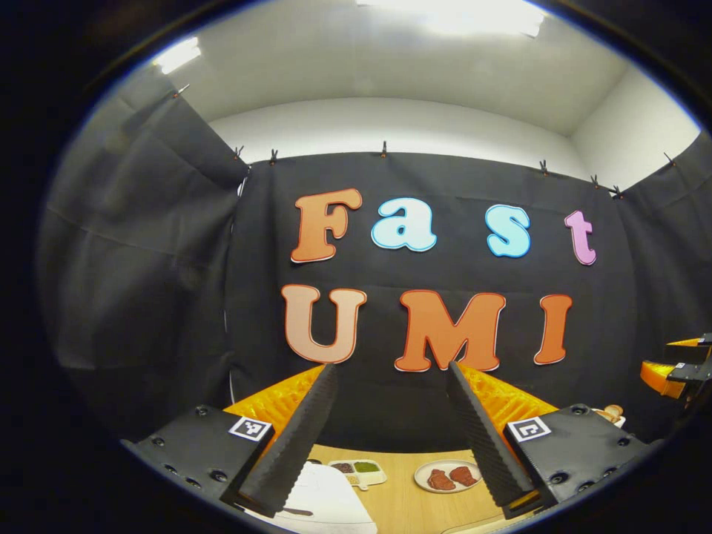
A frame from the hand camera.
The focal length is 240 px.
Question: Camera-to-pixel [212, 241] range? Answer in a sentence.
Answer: The camera is 86.5 cm from pixel [212, 241].

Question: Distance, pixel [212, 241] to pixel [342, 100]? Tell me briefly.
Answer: Close to 124.2 cm.

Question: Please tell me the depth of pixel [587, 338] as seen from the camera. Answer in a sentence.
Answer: It's about 51.8 cm away.

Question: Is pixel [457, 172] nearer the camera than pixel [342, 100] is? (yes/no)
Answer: yes

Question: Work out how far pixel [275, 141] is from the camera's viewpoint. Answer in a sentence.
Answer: It's 120.9 cm away.

